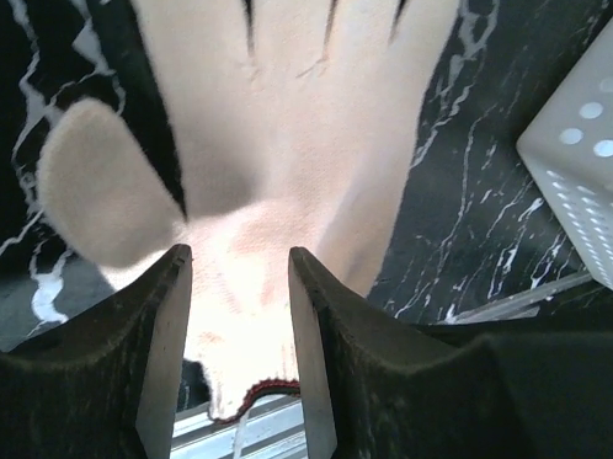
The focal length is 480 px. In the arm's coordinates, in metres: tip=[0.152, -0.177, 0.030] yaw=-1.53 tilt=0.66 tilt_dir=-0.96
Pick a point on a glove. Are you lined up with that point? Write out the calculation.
Glove: pixel (293, 101)
Where the gripper would land if lowered vertically: (212, 229)
Offset right in the picture ≈ 0.030 m
Offset up in the picture ≈ 0.040 m
Picture right, in the arm's axes = (cos(yaw), sin(yaw)) = (cos(-1.53), sin(-1.53)) = (0.041, -0.999)
Picture up, in the arm's axes = (-sin(yaw), cos(yaw)) = (0.999, 0.041)
Move = offset right × picture right + offset up × picture up = 0.030 × (0.041, -0.999) + 0.040 × (0.999, 0.041) = (0.041, -0.028) m
Goal = tip + move = (0.152, -0.177) + (0.041, -0.028) = (0.193, -0.205) m
Length of the move = √(0.041² + (-0.028)²) = 0.050 m
Lined up (within 0.02 m)? 0.050 ≥ 0.02, so no
